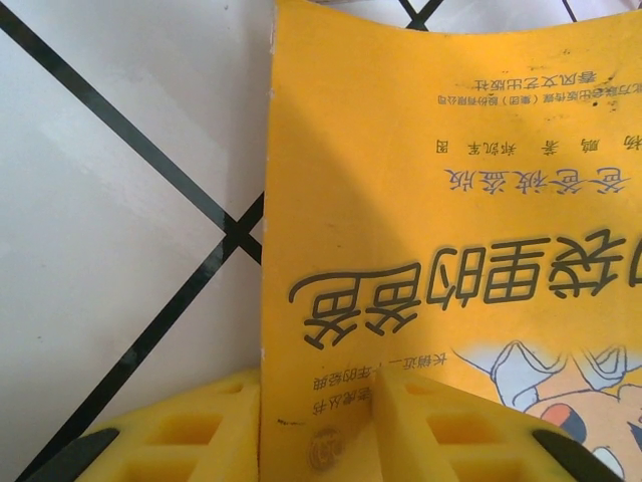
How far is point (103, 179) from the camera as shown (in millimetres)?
82

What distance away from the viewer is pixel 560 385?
0.341 feet

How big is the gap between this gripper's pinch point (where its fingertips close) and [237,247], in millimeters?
39

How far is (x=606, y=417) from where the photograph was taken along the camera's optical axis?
0.10m

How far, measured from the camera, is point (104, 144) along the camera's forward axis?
0.08 meters

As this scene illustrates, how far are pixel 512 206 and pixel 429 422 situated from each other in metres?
0.07

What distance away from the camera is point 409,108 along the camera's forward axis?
0.334ft

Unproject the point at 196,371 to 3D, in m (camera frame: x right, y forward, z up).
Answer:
(-0.027, 0.088, -0.028)

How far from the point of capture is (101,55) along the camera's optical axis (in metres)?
0.08

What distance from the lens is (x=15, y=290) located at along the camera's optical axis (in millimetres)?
73

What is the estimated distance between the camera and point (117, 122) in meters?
0.08

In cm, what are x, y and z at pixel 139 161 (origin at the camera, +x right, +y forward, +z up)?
(-3.9, 8.6, 1.8)

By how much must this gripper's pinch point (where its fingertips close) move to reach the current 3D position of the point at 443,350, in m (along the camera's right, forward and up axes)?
(0.029, 0.004, 0.008)

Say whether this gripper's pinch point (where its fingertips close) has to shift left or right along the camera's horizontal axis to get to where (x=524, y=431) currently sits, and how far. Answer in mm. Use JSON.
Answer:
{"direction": "right", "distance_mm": 32}

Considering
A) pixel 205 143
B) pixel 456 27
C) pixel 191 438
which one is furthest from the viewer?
pixel 456 27

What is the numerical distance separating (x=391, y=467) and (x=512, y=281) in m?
0.06

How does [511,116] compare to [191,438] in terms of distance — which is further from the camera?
[511,116]

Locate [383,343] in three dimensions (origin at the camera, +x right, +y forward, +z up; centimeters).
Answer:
(1.5, 9.2, -2.3)

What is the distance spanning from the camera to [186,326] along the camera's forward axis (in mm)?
88

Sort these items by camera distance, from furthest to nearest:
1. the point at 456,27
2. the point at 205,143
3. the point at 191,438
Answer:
the point at 456,27
the point at 205,143
the point at 191,438

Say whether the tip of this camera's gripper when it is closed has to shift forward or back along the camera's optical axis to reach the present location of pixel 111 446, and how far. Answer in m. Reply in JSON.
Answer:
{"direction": "back", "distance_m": 0.033}

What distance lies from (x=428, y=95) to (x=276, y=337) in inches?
2.89

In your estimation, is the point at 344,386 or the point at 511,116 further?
the point at 511,116

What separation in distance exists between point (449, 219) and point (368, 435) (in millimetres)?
56

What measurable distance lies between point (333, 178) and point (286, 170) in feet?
0.04

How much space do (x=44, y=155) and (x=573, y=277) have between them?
12.9 centimetres

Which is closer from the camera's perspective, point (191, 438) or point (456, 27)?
point (191, 438)
